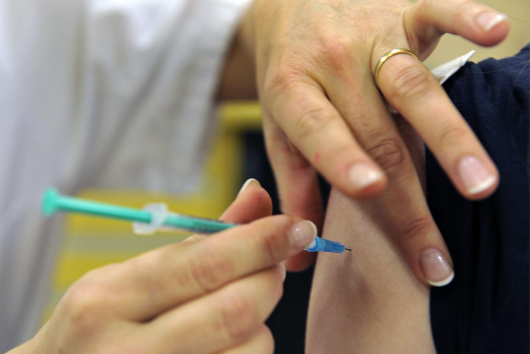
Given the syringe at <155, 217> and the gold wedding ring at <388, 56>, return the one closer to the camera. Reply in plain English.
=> The syringe sits closer.
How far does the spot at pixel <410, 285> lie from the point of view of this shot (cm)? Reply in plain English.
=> The spot at pixel <410, 285> sits about 35.1 centimetres away.
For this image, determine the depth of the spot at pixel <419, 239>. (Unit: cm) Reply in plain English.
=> It's about 33.9 centimetres away.
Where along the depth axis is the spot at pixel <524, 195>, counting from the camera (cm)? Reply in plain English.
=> It's 32.1 centimetres away.
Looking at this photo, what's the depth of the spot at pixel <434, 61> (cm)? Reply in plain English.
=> It's 38.0 centimetres away.
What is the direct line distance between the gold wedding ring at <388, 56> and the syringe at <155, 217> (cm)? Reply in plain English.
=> approx 13.2 centimetres
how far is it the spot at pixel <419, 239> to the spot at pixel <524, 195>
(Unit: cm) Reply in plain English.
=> Somewhere around 5.0 centimetres.
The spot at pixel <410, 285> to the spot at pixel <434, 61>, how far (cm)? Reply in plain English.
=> Roughly 11.4 centimetres in a straight line.
